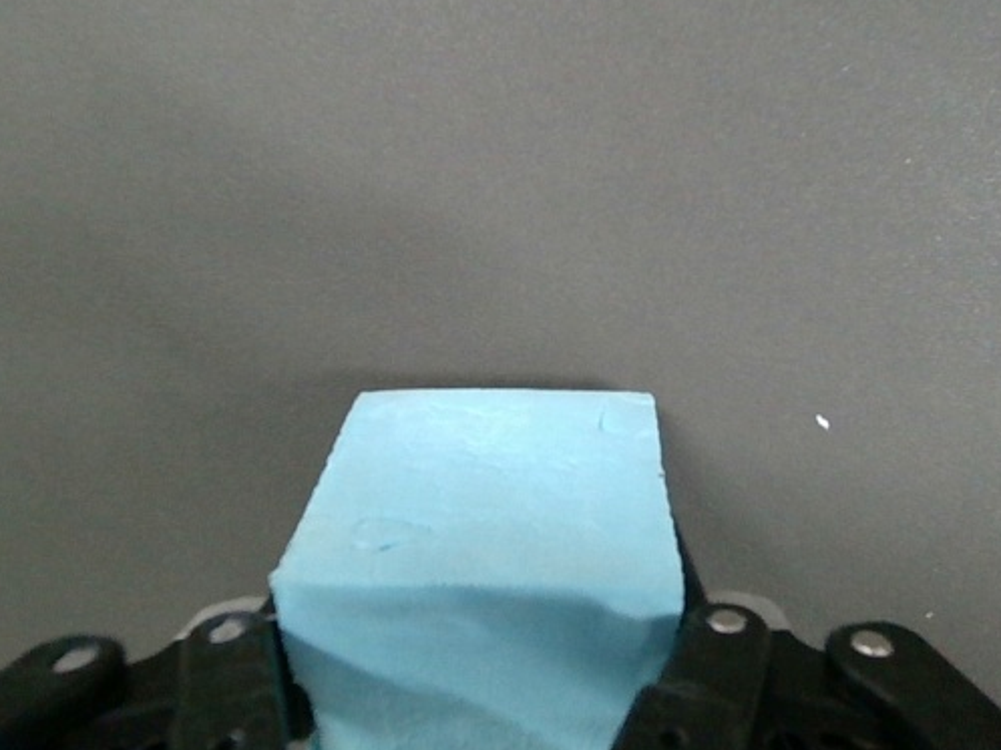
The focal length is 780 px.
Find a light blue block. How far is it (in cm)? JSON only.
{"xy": [479, 574], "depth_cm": 11.2}
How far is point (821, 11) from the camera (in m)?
0.161
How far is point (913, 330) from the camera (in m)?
0.165
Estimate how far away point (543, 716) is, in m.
0.117
